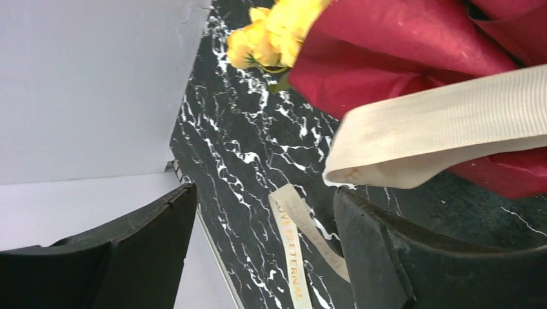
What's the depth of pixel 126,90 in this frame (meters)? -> About 0.477 m from the camera.
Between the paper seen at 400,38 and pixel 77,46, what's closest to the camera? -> The paper seen at 400,38 sits closer.
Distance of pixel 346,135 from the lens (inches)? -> Close to 5.0 in.
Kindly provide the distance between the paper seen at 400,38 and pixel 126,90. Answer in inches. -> roughly 18.3 in
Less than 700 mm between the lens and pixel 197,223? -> Yes
